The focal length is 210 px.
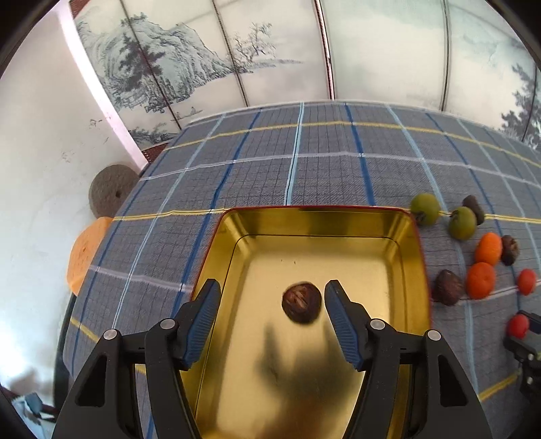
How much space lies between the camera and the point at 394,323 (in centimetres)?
14.5

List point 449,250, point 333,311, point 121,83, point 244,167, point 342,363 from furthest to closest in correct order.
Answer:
point 121,83 > point 244,167 > point 449,250 > point 342,363 > point 333,311

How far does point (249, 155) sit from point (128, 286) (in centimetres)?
27.8

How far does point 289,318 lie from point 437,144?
1.256ft

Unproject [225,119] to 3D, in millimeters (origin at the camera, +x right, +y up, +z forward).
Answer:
(-118, 279, 468)

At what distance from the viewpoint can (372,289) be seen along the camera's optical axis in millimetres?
169

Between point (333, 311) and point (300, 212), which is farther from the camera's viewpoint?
point (300, 212)

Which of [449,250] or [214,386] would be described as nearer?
[214,386]

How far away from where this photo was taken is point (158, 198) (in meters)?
0.324

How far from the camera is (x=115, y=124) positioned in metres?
1.093

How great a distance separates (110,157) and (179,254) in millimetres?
1525

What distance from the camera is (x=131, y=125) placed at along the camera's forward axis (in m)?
1.127

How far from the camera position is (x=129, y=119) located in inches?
42.36

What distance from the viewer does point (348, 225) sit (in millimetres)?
185

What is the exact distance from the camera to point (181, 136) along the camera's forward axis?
472 mm

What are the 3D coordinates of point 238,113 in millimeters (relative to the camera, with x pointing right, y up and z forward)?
(-84, 296, 470)

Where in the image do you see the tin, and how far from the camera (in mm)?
(418, 256), 131 mm

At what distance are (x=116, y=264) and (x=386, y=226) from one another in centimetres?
36.6
